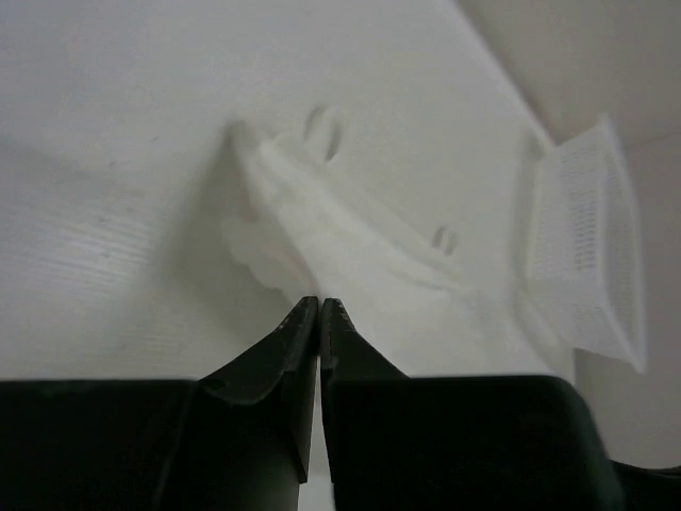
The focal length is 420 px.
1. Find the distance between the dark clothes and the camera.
I can't see the dark clothes here.
